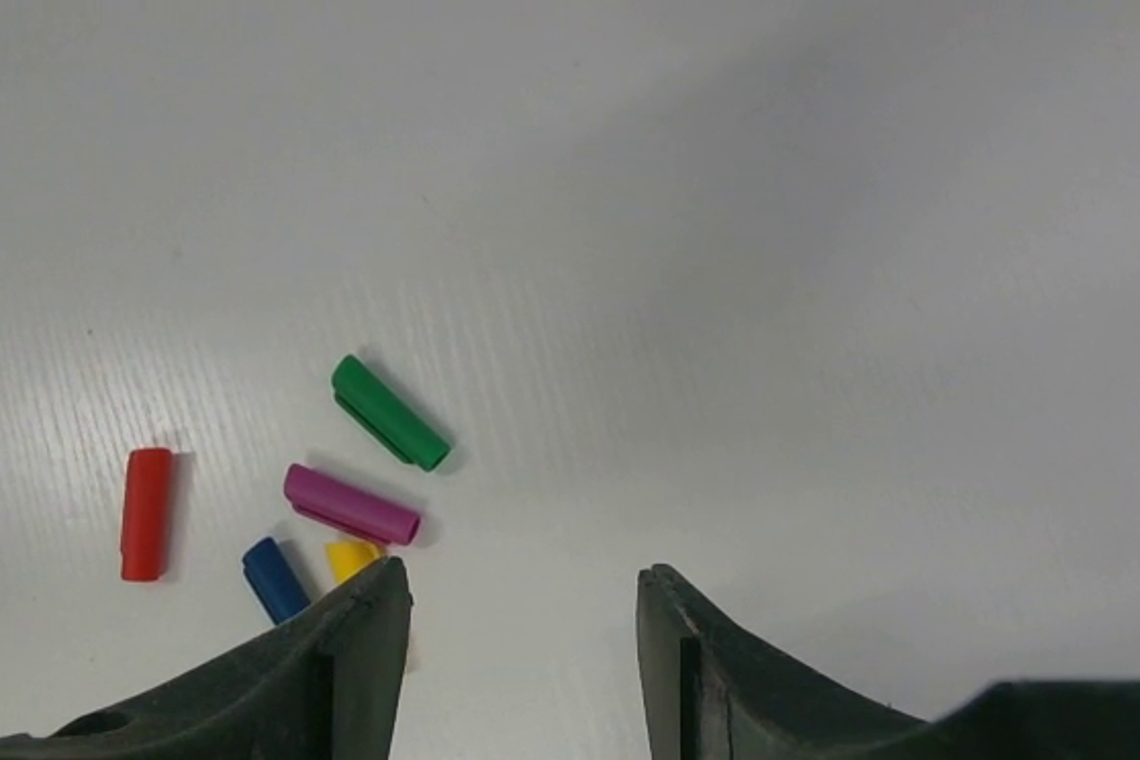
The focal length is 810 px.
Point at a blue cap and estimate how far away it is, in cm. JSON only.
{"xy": [274, 579], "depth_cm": 24.2}
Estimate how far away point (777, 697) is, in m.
0.08
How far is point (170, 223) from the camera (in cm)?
25.6
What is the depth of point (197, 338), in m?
0.25
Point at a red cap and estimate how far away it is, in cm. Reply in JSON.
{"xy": [146, 513], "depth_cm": 24.6}
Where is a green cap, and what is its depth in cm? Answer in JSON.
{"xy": [391, 415], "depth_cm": 23.9}
